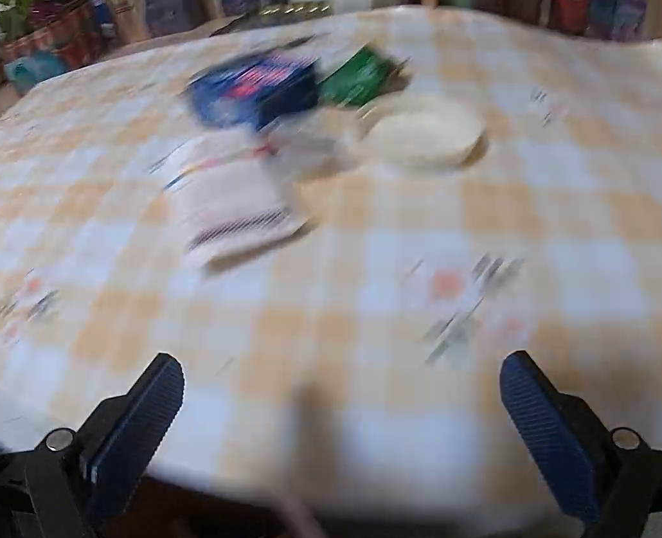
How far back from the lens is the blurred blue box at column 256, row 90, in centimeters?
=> About 27.8cm
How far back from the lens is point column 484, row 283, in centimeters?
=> About 19.1cm
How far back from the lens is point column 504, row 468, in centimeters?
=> About 13.4cm
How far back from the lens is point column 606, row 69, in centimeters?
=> About 36.9cm
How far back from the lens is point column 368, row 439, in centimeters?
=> About 15.0cm
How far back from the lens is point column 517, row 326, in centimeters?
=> About 17.4cm
